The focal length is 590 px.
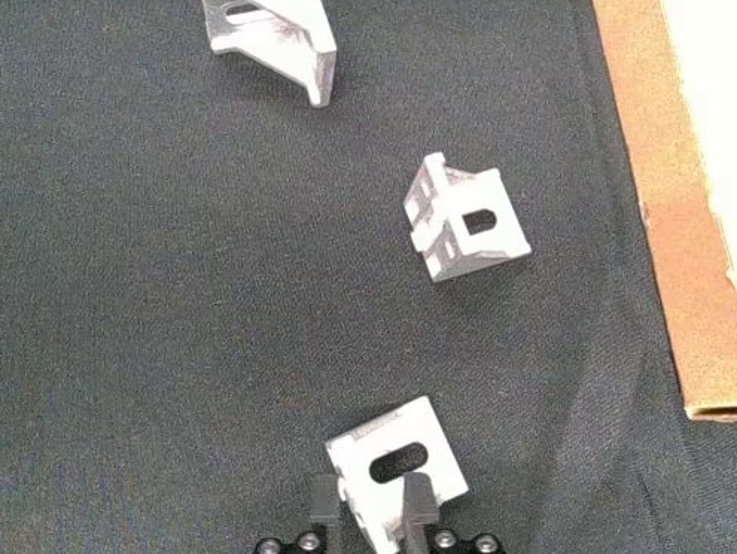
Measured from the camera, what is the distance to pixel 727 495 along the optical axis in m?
0.219

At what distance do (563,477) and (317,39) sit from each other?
0.177m

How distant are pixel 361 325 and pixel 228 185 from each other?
7.4 centimetres

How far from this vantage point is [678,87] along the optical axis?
0.718 feet

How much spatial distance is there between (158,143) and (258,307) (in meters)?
0.076

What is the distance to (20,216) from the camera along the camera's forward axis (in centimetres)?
20.9

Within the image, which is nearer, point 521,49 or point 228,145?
point 228,145

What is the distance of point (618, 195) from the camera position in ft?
0.803

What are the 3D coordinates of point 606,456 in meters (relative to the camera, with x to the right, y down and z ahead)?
(0.086, 0.065, 0.216)

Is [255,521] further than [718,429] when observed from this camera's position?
No

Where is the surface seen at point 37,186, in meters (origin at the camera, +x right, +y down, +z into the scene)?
(-0.125, -0.034, 0.213)

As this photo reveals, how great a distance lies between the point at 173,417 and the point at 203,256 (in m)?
0.059

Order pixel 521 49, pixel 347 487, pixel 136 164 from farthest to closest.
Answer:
1. pixel 521 49
2. pixel 136 164
3. pixel 347 487

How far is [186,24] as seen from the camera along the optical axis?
0.779ft

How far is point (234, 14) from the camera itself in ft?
0.720

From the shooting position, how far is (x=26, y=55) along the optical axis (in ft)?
0.738

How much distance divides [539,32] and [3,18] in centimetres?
22.2

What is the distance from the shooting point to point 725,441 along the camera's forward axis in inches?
8.83

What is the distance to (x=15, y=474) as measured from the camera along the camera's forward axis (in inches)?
7.34

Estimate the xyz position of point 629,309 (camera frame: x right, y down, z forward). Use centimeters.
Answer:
(10.0, 1.3, 23.3)

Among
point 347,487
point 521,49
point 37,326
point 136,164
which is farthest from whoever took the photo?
point 521,49

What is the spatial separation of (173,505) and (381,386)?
0.083m
